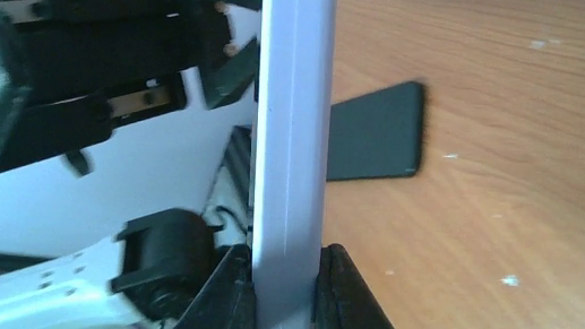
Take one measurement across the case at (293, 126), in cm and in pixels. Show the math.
Physical size ≈ 1.2 cm
Opposite edges: (253, 124), (327, 128)
Size in pixels = √((327 − 253)² + (128 − 124)²) = 74 px
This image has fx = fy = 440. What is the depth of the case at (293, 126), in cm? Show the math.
Distance = focal length × physical size ÷ size in pixels = 440 × 1.2 ÷ 74 = 7.1 cm
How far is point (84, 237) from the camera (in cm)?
69.4
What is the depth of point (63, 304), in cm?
34.3
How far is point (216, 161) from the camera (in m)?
0.714
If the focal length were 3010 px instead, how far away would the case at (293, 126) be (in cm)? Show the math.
Distance = focal length × physical size ÷ size in pixels = 3010 × 1.2 ÷ 74 = 48.8 cm
